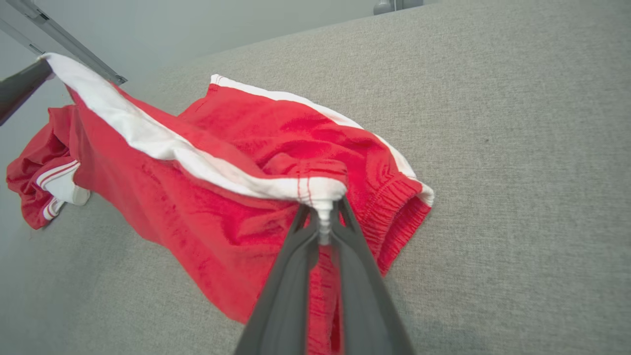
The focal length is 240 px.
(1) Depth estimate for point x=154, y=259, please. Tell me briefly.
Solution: 22.8 centimetres from the camera.
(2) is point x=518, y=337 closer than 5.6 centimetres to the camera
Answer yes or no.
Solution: no
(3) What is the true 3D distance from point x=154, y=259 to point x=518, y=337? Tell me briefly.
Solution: I get 28.3 centimetres.
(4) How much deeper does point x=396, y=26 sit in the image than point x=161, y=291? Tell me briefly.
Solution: Around 6.7 centimetres deeper.
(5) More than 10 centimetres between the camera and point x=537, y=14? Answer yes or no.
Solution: yes
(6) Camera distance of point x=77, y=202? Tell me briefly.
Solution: Looks like 30.6 centimetres.
